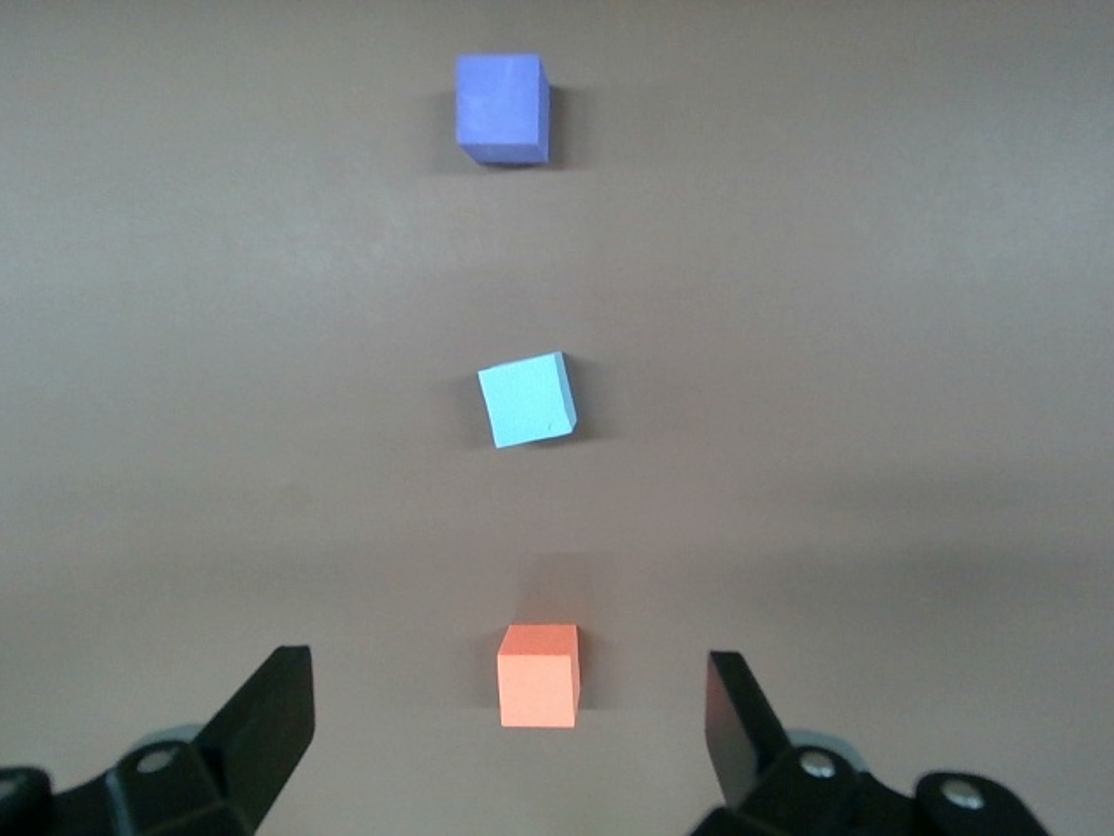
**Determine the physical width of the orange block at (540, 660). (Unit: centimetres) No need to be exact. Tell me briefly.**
In reality, the orange block at (540, 660) is 6 centimetres wide.

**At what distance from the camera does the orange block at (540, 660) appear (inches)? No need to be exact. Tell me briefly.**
The camera is separated from the orange block at (540, 660) by 21 inches.

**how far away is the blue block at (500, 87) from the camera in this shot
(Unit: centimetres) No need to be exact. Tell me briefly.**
The camera is separated from the blue block at (500, 87) by 47 centimetres.

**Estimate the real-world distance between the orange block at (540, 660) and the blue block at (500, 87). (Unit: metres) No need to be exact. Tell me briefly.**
distance from the orange block at (540, 660) to the blue block at (500, 87) is roughly 0.44 metres

